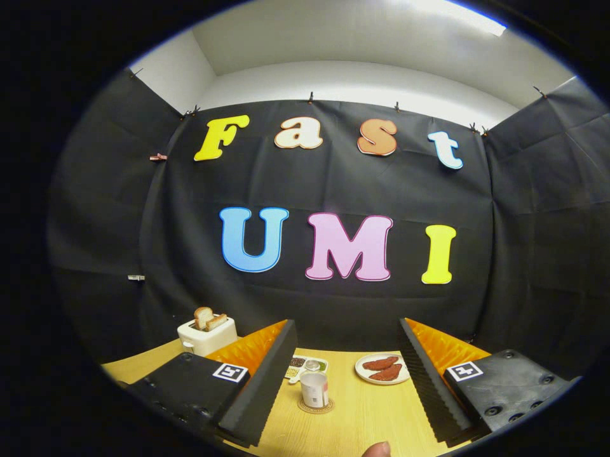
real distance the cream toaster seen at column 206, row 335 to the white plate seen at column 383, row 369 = 55.7 cm
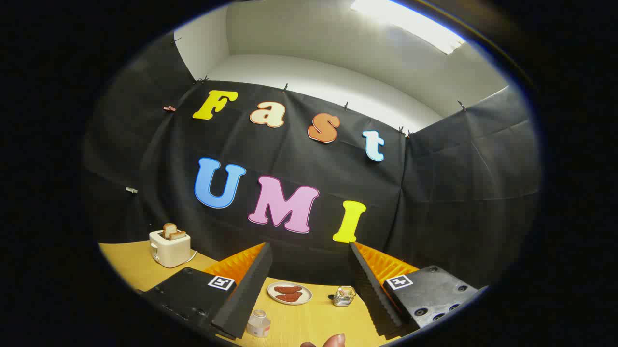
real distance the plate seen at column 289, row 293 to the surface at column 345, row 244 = 46.9 cm
